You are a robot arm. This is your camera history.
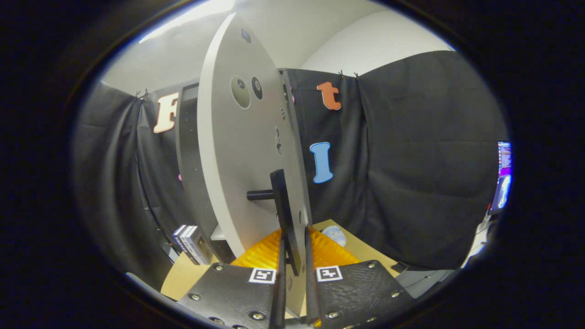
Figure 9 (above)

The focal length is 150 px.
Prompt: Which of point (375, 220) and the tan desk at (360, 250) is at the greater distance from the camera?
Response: Point (375, 220), it's more distant.

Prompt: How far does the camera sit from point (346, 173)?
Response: It's roughly 111.6 cm from the lens.

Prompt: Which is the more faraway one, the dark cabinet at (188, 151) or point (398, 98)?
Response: I'd go with point (398, 98).

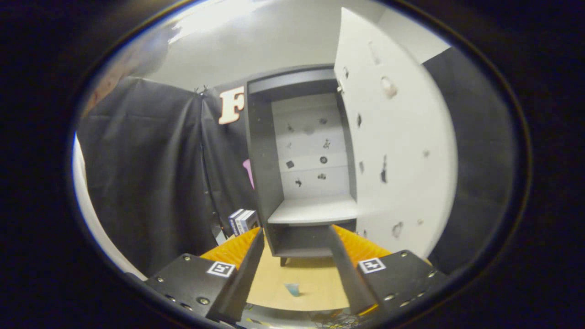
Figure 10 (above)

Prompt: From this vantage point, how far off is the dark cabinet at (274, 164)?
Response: That's 70.4 cm.

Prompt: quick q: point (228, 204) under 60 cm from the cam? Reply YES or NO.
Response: NO

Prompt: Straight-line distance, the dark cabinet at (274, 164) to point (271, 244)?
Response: I get 40.9 cm.

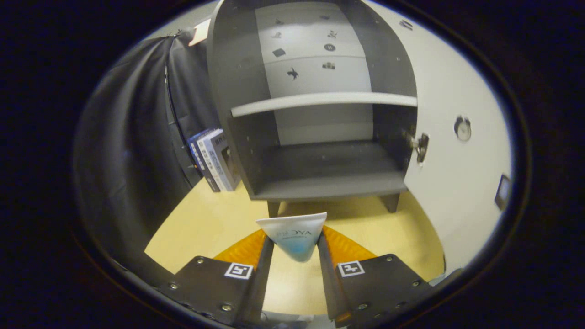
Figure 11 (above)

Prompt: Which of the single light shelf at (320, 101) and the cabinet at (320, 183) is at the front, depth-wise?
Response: The single light shelf is closest.

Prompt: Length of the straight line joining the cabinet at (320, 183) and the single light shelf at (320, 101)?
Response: My estimate is 19.1 cm.

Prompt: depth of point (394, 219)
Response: Somewhere near 32.1 cm.

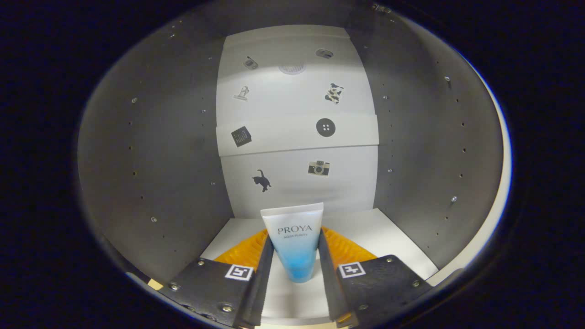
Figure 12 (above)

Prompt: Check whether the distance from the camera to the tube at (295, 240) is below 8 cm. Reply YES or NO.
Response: NO

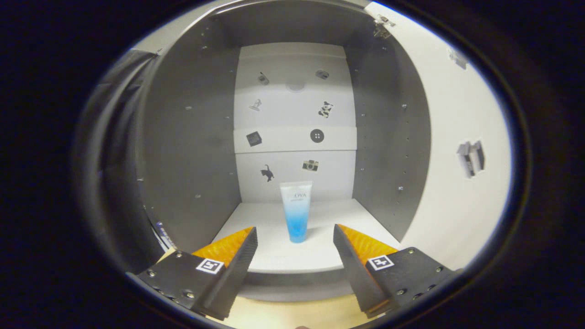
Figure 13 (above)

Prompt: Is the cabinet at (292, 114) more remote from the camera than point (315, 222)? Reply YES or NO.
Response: YES

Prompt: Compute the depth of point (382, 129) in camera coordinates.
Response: Roughly 26.4 cm from the viewpoint.

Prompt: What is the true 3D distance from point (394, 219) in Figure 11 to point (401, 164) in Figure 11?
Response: About 17.4 cm apart.

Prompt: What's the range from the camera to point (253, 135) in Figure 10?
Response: Looks like 52.0 cm.

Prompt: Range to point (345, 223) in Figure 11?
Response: Its depth is about 35.0 cm.

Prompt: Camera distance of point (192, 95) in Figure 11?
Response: It's 56.6 cm away.

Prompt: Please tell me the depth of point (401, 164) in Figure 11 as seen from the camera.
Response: The camera is 29.2 cm from point (401, 164) in Figure 11.

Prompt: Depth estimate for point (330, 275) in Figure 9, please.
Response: Point (330, 275) in Figure 9 sits about 6.1 cm away.

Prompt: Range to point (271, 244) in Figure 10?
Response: Close to 52.1 cm.

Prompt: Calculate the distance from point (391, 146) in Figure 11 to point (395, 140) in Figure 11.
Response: That's roughly 3.2 cm.

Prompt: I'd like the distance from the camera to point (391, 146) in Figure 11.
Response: Its depth is about 34.2 cm.

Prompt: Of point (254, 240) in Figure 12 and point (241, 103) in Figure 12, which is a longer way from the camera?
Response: Point (241, 103) in Figure 12 is the more distant one.

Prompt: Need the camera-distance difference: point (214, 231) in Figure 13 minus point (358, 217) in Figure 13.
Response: About -7.3 cm.

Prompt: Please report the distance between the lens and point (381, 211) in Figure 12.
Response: That's 27.6 cm.

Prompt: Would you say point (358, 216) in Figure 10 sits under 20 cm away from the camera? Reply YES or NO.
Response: NO

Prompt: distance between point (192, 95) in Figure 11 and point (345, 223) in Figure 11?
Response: About 95.7 cm, straight-line.

